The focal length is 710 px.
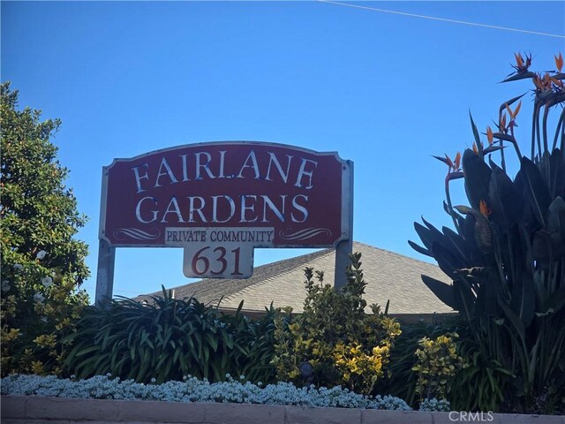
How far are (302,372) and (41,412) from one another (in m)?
2.29

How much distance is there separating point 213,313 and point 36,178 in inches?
386

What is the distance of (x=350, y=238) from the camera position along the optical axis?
8539mm

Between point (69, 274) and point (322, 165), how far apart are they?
953cm

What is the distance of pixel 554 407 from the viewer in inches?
257

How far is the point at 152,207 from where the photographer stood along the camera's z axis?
9.14 meters

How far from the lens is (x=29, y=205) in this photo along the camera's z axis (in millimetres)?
16078

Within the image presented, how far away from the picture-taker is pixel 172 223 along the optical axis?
9031mm

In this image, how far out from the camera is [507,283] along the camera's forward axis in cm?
701

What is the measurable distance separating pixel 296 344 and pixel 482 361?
1.75m

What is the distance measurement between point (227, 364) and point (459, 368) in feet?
7.54

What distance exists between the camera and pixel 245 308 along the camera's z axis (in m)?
13.3

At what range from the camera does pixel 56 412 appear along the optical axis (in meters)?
5.96

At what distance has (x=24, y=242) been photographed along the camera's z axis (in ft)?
52.4

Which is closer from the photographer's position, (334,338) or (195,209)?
(334,338)

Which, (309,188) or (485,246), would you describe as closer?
(485,246)

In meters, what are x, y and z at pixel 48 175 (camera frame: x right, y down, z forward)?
(-5.40, -0.84, 16.39)

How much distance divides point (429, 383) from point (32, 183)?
12168 mm

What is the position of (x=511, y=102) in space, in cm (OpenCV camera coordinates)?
(234, -111, 727)

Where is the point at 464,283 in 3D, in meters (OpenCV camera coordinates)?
(1.78, 0.70, 6.94)

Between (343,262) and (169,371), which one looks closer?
(169,371)

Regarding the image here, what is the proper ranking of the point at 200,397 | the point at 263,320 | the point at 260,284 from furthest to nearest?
the point at 260,284 > the point at 263,320 > the point at 200,397

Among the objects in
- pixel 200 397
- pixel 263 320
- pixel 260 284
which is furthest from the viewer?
pixel 260 284
